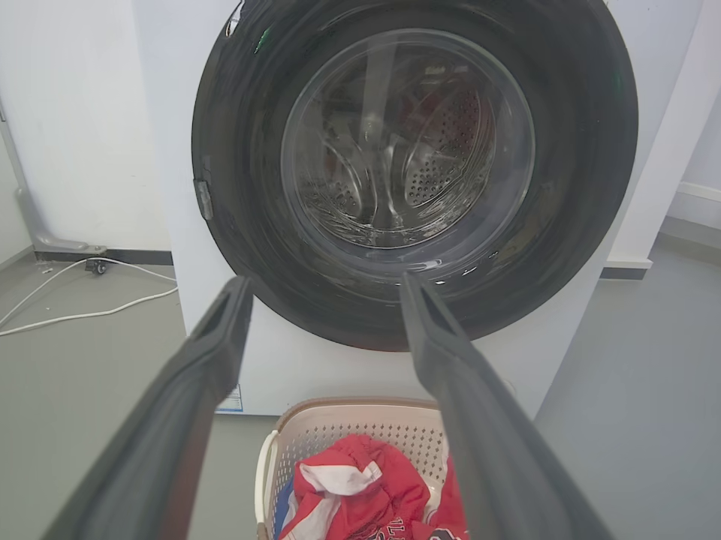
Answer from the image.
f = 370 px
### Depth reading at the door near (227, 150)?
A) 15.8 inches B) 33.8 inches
A

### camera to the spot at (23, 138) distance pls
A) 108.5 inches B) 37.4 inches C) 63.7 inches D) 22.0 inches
B

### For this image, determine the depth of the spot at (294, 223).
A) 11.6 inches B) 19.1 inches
B

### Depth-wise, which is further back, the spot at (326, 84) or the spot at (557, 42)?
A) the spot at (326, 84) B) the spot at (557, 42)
A

